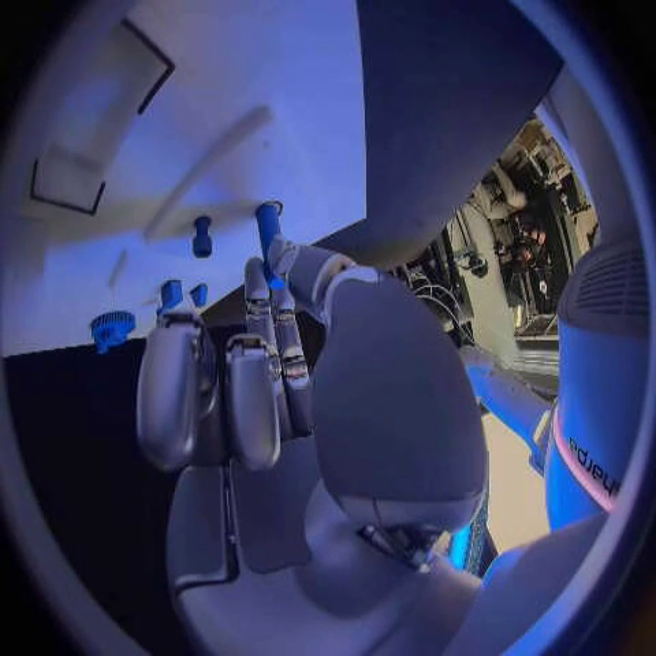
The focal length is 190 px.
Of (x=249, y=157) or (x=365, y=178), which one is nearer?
(x=249, y=157)

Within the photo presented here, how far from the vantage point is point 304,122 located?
0.239 ft

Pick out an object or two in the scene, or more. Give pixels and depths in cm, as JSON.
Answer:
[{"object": "small blue peg", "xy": [268, 217], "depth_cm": 11.8}]

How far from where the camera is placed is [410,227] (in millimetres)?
279

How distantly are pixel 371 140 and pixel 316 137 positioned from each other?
4.1cm

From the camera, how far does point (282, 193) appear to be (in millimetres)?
117

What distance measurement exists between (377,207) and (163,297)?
23.8 cm

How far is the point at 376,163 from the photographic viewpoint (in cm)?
12.0

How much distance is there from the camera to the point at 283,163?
0.307 ft

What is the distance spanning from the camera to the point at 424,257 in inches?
20.74

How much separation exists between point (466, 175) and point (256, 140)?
0.772ft

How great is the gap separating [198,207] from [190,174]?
21mm

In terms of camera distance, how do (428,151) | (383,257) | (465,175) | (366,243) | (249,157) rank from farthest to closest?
(383,257), (366,243), (465,175), (428,151), (249,157)

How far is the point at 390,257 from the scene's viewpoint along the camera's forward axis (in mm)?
422

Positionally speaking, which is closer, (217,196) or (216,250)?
(217,196)

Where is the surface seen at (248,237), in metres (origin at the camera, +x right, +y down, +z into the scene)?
(-0.066, -0.063, 0.145)

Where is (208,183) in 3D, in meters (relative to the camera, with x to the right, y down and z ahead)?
(-0.065, -0.065, 0.080)

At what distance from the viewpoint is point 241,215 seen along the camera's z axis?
0.117 m
